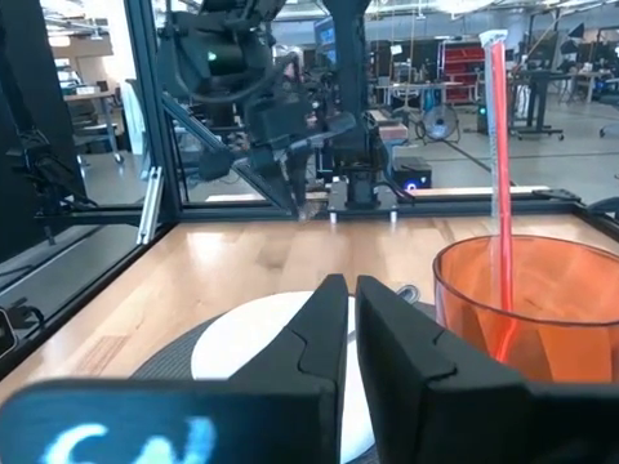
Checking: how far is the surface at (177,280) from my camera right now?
56.5cm.

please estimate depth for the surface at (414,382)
6.5cm.

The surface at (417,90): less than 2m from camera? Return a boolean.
False

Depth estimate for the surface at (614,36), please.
398.1cm.

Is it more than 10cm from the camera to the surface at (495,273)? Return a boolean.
True

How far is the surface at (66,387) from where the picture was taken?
3.5cm.

